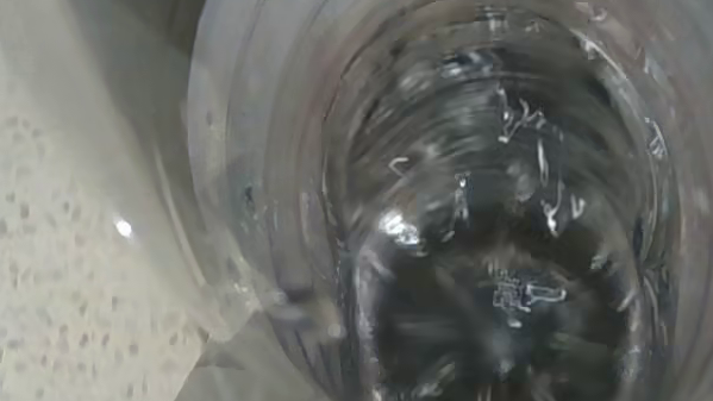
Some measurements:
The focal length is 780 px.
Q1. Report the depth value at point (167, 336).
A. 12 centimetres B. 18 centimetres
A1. B.

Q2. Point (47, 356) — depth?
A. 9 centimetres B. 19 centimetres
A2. B.

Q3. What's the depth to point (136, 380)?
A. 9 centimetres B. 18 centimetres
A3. B.

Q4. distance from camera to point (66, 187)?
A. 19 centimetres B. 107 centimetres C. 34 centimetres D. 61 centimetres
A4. A.

